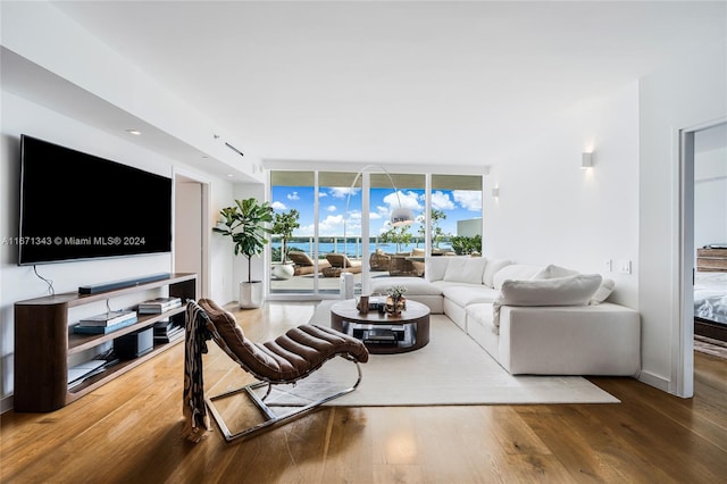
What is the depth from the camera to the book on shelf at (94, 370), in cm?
282.0
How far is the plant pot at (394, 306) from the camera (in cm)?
379.1
